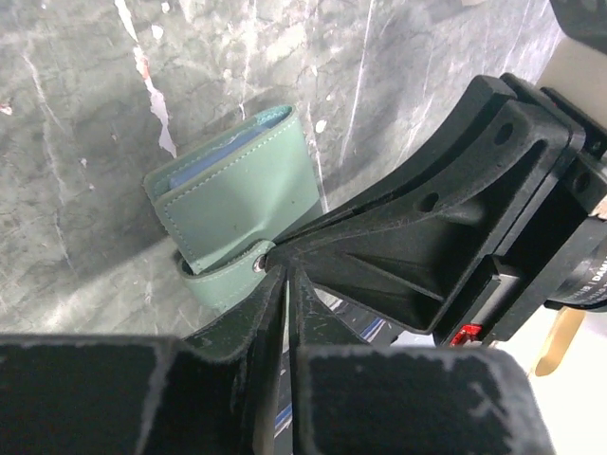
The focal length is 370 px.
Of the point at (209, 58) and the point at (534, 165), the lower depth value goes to the point at (534, 165).
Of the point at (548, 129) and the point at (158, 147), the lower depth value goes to the point at (548, 129).
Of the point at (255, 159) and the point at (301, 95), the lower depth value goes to the point at (255, 159).
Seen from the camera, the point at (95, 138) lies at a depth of 127 millimetres.
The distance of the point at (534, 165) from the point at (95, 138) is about 144 millimetres.
